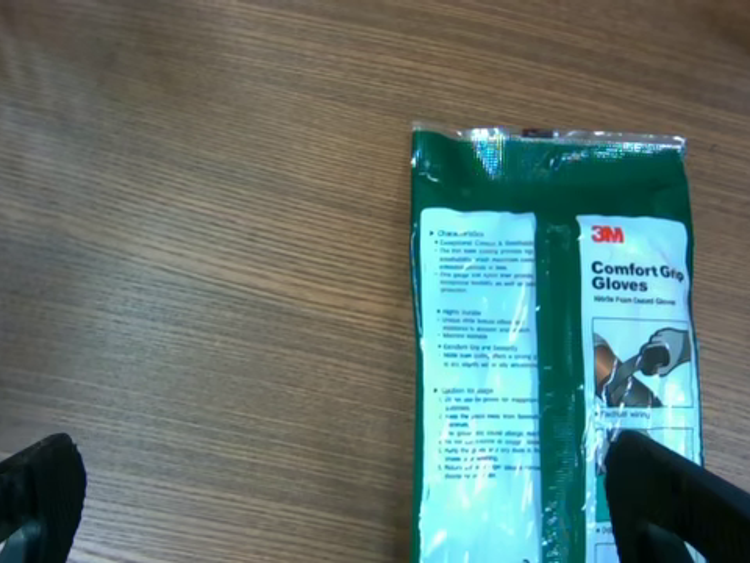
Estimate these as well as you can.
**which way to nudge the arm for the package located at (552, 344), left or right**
Right.

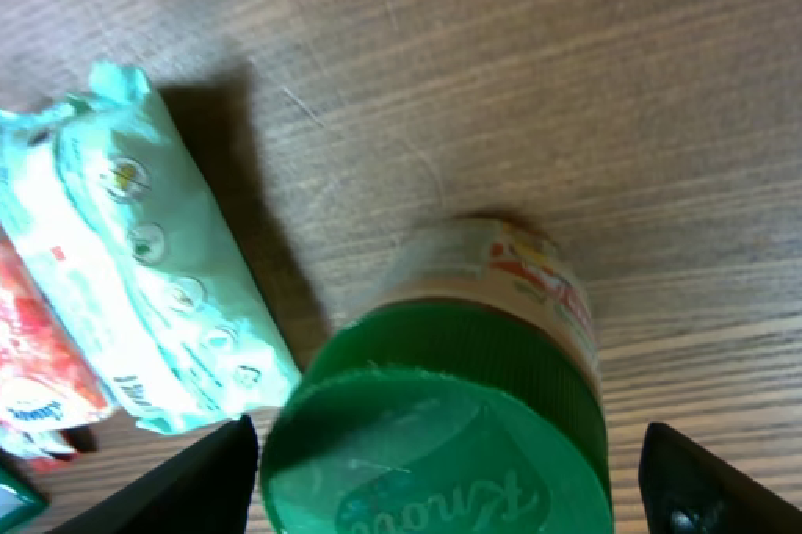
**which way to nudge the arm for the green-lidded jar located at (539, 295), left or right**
Right.

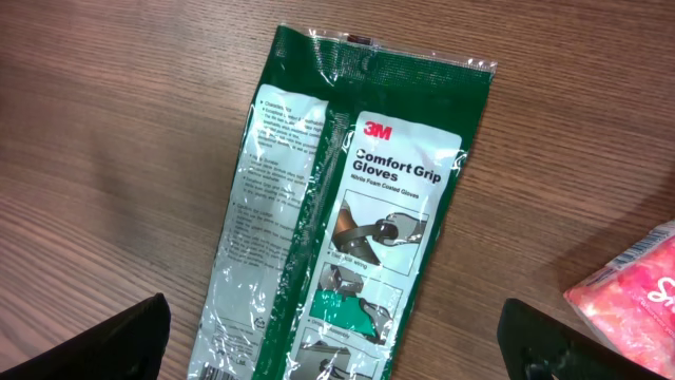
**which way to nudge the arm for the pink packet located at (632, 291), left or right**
Right.

